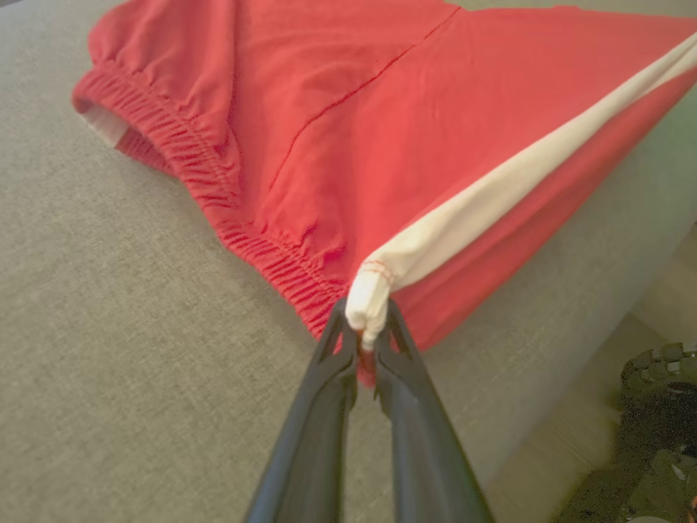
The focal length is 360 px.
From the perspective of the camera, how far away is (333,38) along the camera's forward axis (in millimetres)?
213

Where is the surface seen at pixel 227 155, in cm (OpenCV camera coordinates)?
(-5.1, -4.5, 15.5)

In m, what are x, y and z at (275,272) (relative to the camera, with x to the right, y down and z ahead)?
(-0.028, 0.004, 0.137)

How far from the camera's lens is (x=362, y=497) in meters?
0.124

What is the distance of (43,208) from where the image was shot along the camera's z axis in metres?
0.157

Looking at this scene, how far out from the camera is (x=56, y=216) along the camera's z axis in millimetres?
156

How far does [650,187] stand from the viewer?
0.208 metres

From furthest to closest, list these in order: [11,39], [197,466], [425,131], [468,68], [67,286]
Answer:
[11,39]
[468,68]
[425,131]
[67,286]
[197,466]

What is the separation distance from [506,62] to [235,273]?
20.0cm

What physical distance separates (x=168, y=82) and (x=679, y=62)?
0.837 feet

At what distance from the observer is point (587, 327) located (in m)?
0.167

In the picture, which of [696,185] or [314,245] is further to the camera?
[696,185]

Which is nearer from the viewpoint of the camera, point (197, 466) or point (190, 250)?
point (197, 466)

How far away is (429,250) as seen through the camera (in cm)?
11.1

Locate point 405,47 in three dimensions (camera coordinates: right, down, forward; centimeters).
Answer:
(3.5, -13.0, 21.8)

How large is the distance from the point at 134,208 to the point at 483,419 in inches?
6.93

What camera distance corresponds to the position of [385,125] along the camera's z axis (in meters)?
0.186

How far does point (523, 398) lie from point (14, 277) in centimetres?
21.6

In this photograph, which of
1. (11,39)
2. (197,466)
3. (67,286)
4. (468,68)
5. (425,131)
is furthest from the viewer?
(11,39)

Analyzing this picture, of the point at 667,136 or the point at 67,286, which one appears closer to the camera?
the point at 67,286

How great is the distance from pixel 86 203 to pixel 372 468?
164 mm

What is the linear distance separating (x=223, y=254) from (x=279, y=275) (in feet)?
0.104

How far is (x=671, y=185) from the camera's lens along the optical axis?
213 millimetres
